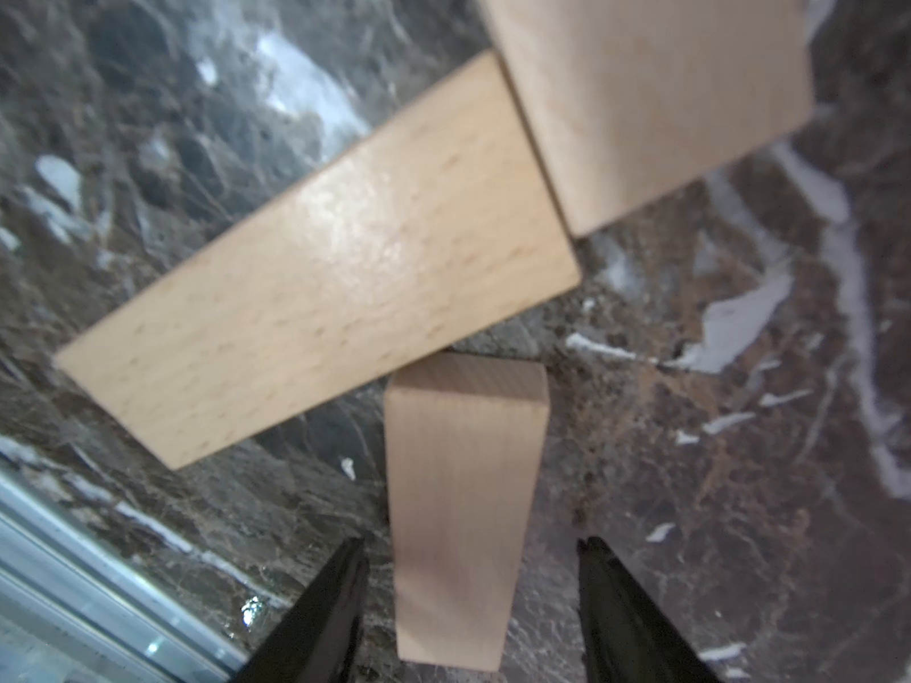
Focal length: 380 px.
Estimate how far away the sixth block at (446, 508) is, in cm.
7.8
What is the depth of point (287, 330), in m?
0.06
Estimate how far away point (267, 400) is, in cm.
7.0
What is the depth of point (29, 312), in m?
0.08
